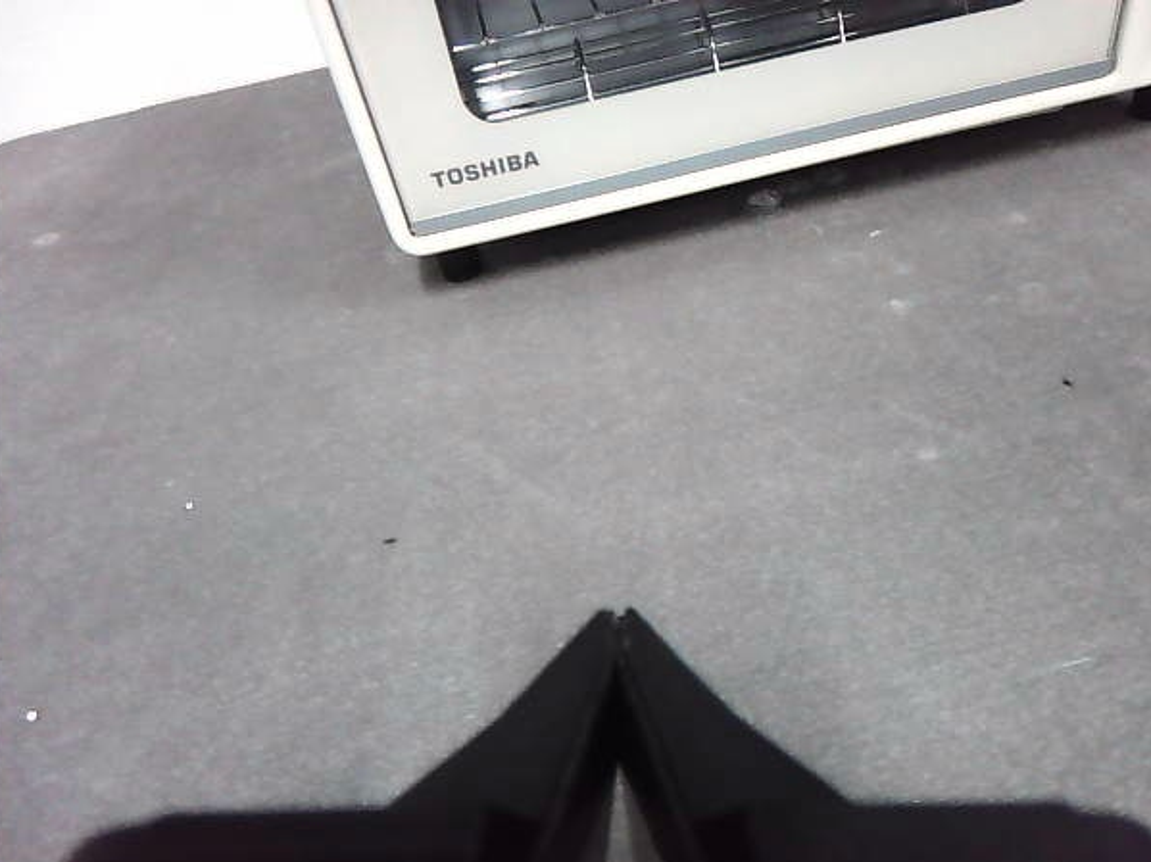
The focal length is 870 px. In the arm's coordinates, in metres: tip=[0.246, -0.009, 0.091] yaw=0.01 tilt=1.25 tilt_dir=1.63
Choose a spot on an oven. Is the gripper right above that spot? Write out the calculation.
Oven: at (756, 96)
Going straight down, the gripper lands: below the image
Gap right in the image ≈ 0.052 m
Gap up in the image ≈ 0.282 m
Image right, in the arm's axes = (cos(yaw), sin(yaw)) = (cos(0.01), sin(0.01)) = (1.000, 0.010)
Image up, in the arm's axes = (-sin(yaw), cos(yaw)) = (-0.010, 1.000)
Move = gap right × image right + gap up × image up = 0.052 × (1.000, 0.010) + 0.282 × (-0.010, 1.000) = (0.049, 0.283) m
Target = tip + move = (0.246, -0.009) + (0.049, 0.283) = (0.295, 0.274) m
Length of the move = √(0.049² + 0.283²) = 0.287 m
Lined up (within 0.02 m)? 0.287 ≥ 0.02, so no
